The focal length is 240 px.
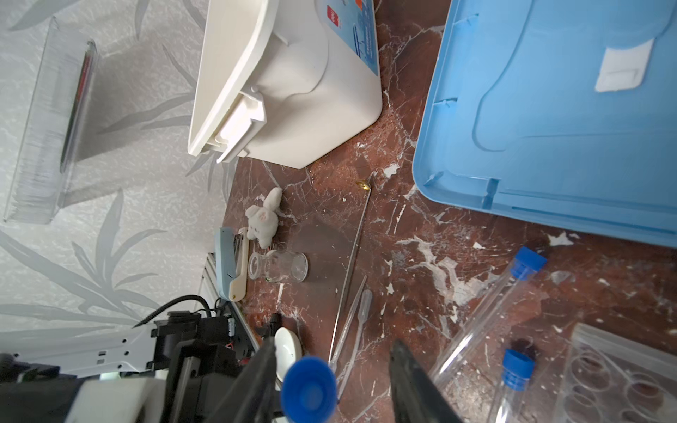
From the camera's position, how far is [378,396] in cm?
24.5

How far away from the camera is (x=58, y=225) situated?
0.56m

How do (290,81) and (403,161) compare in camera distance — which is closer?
(290,81)

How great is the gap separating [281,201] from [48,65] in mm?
470

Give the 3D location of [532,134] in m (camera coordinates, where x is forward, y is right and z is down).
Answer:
(0.178, 0.152, -0.055)

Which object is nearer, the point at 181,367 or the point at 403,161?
the point at 181,367

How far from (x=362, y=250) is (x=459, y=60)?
209mm

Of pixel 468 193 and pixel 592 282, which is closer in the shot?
pixel 592 282

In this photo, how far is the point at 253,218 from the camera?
1.455 ft

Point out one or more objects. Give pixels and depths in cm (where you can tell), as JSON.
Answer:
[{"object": "droppers", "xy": [361, 311], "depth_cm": 26.9}, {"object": "thin rod", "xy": [350, 264], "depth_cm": 30.2}, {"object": "small clear jar", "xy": [279, 267]}]

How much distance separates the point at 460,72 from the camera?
227mm

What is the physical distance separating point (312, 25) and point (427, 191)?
0.17 m

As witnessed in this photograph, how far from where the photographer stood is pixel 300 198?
1.358ft

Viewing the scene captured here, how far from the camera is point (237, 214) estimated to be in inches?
24.86

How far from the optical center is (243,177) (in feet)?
2.12

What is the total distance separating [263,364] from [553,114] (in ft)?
0.77

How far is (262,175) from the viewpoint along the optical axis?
549mm

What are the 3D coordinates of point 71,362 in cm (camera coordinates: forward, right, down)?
(33.6, -36.5, 19.7)
